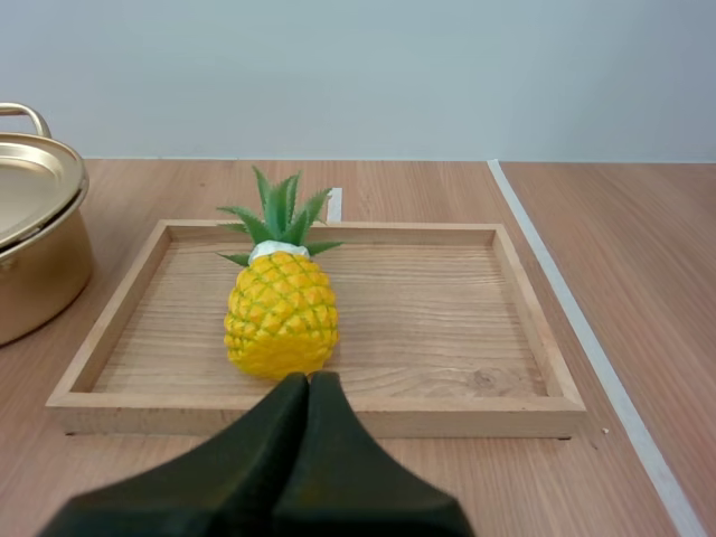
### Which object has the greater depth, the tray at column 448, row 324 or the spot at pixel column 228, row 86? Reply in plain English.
The spot at pixel column 228, row 86 lies farther out.

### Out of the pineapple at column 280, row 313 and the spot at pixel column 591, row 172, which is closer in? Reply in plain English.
The pineapple at column 280, row 313 is closer to the camera.

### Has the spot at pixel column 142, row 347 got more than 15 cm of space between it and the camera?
Yep.

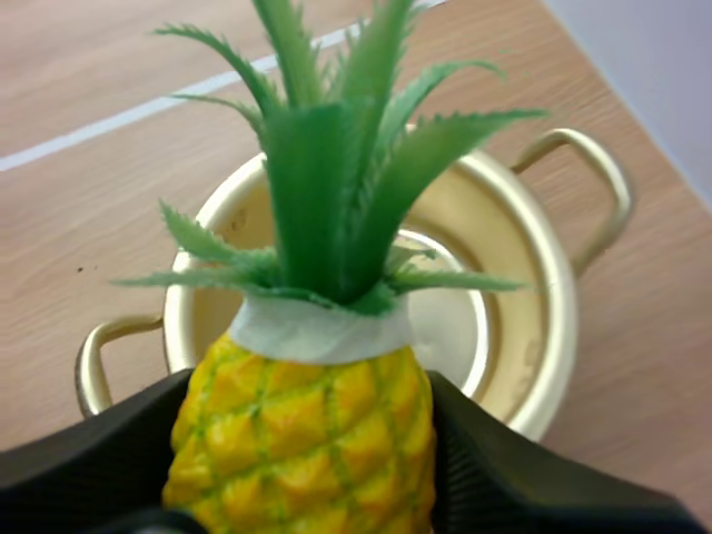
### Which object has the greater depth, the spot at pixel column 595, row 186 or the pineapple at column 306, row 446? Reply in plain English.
The spot at pixel column 595, row 186 lies farther out.

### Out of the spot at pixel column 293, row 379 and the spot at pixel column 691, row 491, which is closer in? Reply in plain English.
The spot at pixel column 293, row 379 is closer to the camera.

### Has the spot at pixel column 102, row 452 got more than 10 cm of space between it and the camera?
Nope.

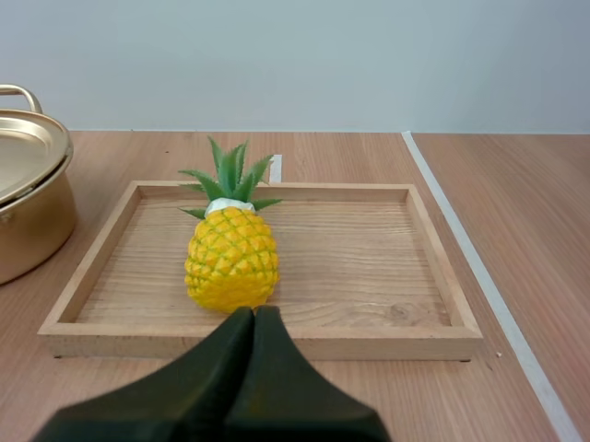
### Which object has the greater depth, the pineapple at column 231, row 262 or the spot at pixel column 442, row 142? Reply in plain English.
The spot at pixel column 442, row 142 lies farther out.

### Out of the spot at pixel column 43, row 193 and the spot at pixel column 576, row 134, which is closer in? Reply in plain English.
The spot at pixel column 43, row 193 is closer to the camera.

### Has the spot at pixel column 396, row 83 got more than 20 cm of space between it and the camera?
Yep.

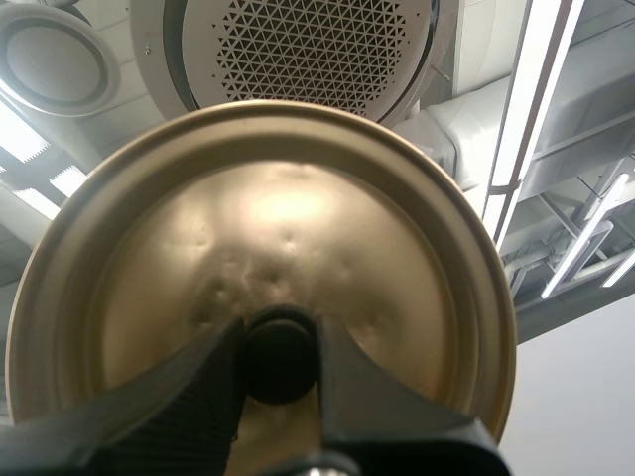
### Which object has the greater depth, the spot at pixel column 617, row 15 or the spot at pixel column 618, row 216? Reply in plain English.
The spot at pixel column 618, row 216 lies farther out.

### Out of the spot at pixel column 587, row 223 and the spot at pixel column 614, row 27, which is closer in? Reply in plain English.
The spot at pixel column 614, row 27 is closer to the camera.

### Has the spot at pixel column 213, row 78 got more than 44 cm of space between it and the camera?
Yep.

